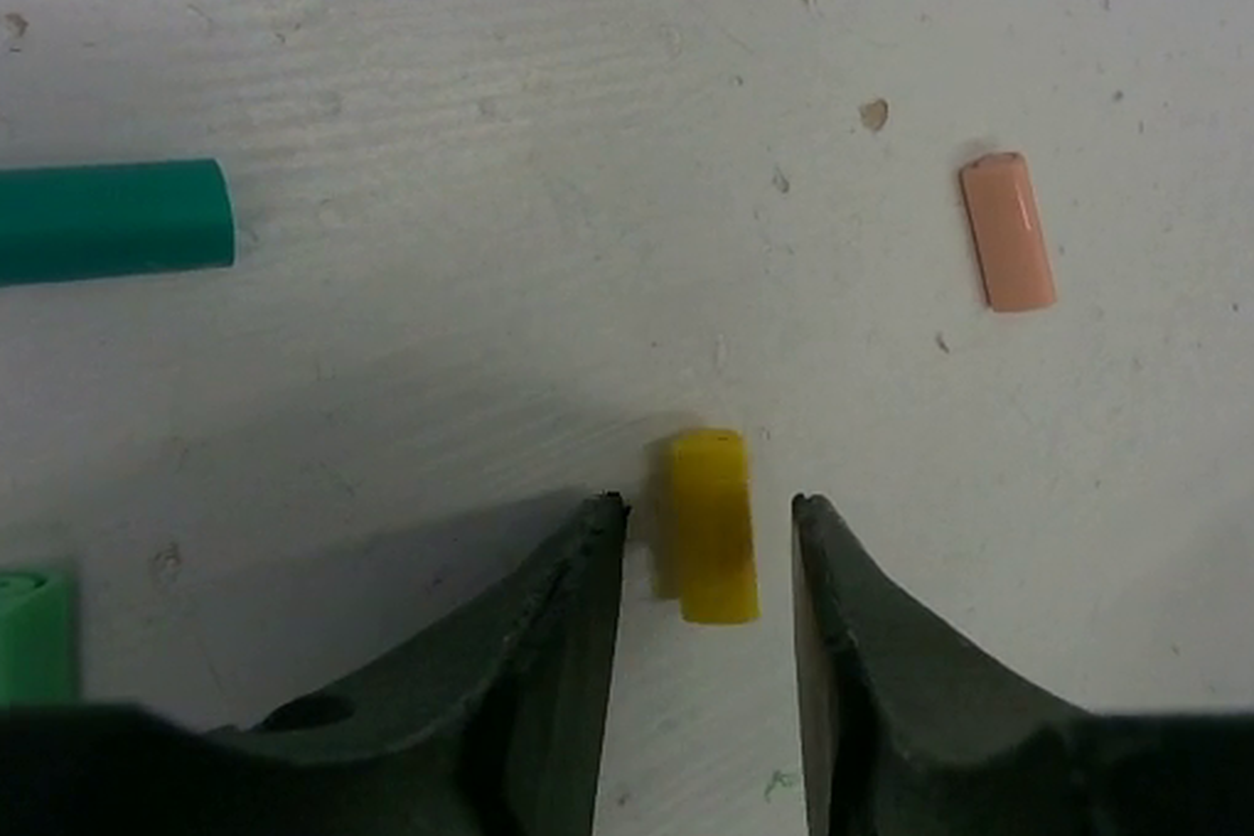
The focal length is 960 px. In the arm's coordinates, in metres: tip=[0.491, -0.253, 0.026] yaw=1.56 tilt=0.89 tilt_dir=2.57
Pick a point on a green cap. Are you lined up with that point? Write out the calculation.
Green cap: pixel (23, 613)
Where the gripper would land if lowered vertically: (706, 501)
Gap right in the picture ≈ -0.086 m
Gap up in the picture ≈ 0.001 m
Picture right, in the arm's axes = (cos(yaw), sin(yaw)) = (cos(1.56), sin(1.56)) = (0.011, 1.000)
Picture up, in the arm's axes = (-sin(yaw), cos(yaw)) = (-1.000, 0.011)
Move = gap right * picture right + gap up * picture up = -0.086 * (0.011, 1.000) + 0.001 * (-1.000, 0.011) = (-0.002, -0.086) m
New position = tip + move = (0.491, -0.253) + (-0.002, -0.086) = (0.489, -0.339) m
Distance to move = sqrt((-0.002)^2 + (-0.086)^2) = 0.086 m
Lined up (within 0.02 m)? 0.086 >= 0.02, so no
